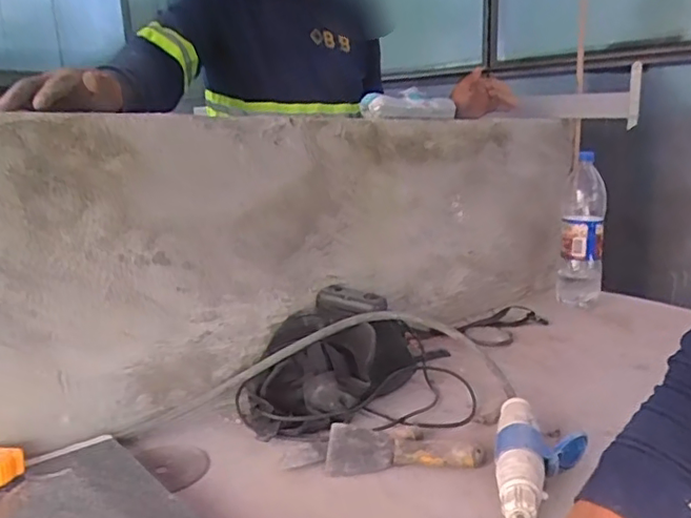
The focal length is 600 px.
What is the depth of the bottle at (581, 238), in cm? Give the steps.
Edges: (588, 151), (578, 306)
Actual size ~ 33.2 cm
Size in the image = sqrt((588 - 578)**2 + (306 - 151)**2) = 155 px
Depth = focal length * actual size / size in the image = 600 * 33.2 / 155 = 128.5 cm
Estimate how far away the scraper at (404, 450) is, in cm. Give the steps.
Edges: (326, 450), (484, 450)
Actual size ~ 18.6 cm
Size in the image = 484 - 326 = 158 px
Depth = focal length * actual size / size in the image = 600 * 18.6 / 158 = 70.6 cm
